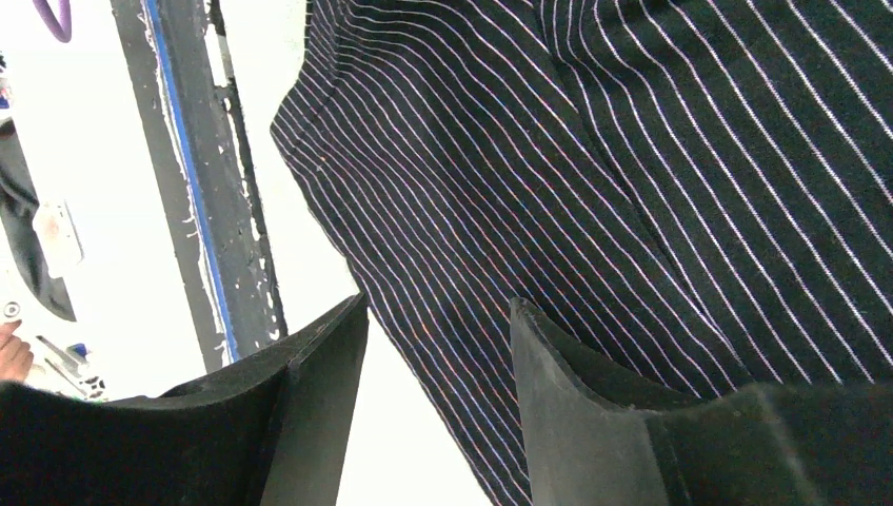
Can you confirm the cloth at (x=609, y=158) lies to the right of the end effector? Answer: yes
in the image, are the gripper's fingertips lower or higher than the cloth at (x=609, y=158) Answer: lower
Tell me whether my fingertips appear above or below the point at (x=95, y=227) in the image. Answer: below
